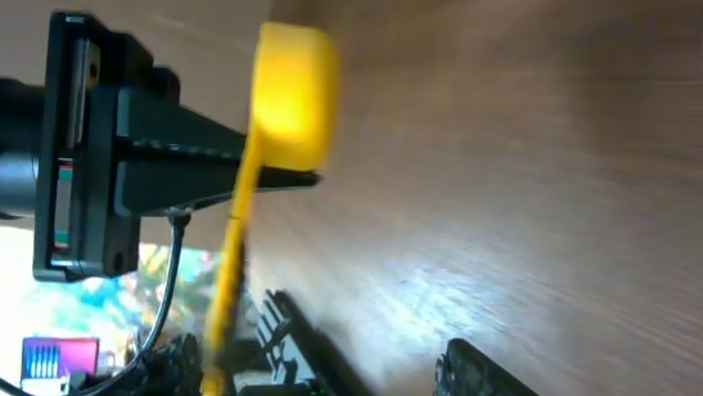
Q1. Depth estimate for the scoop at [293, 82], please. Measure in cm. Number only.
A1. 15.5

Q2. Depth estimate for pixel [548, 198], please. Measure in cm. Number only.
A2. 22.4

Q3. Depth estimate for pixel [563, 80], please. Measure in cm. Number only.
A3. 22.7

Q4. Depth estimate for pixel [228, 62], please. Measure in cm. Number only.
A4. 77.5

